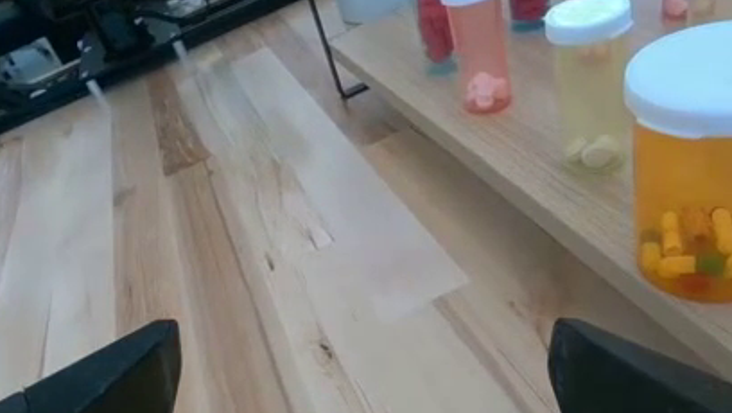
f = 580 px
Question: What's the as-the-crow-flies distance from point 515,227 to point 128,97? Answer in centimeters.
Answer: They're about 48.0 cm apart.

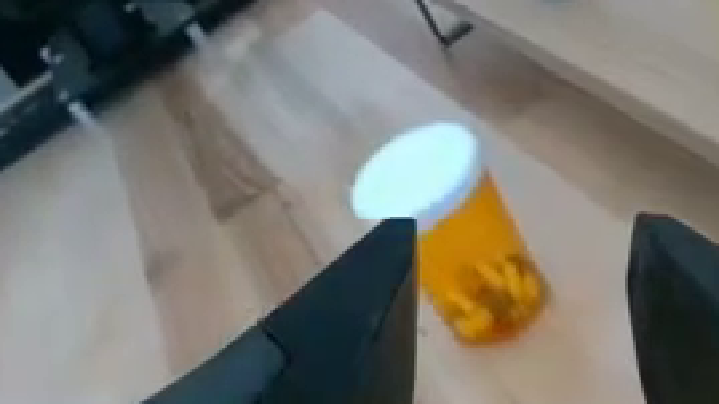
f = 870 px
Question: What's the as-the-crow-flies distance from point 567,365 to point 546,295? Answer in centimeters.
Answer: They're about 3.3 cm apart.

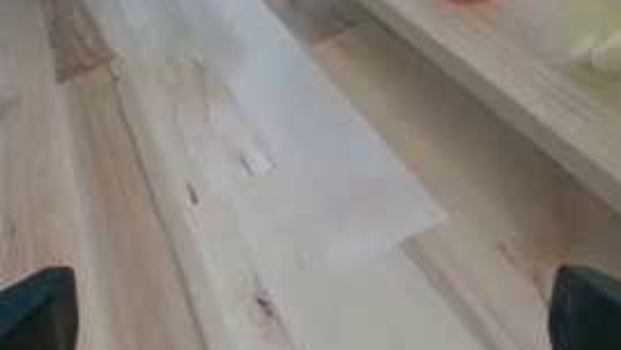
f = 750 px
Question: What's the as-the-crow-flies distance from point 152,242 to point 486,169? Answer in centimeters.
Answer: They're about 13.7 cm apart.

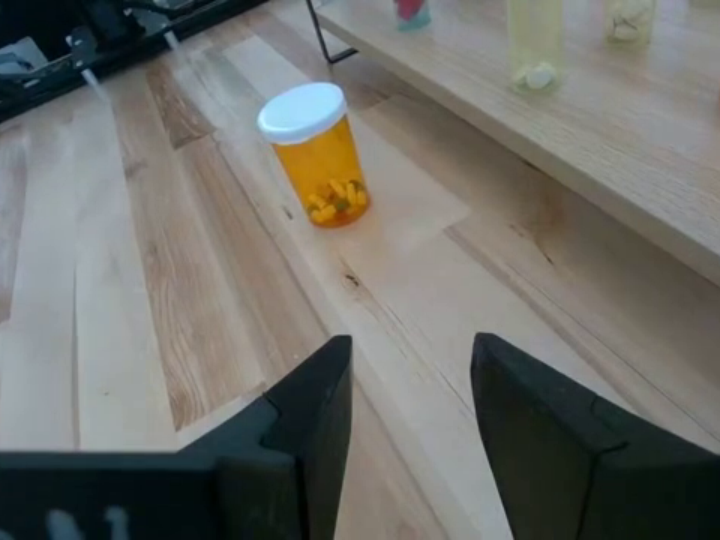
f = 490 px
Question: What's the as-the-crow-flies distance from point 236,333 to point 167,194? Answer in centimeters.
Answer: They're about 16.7 cm apart.

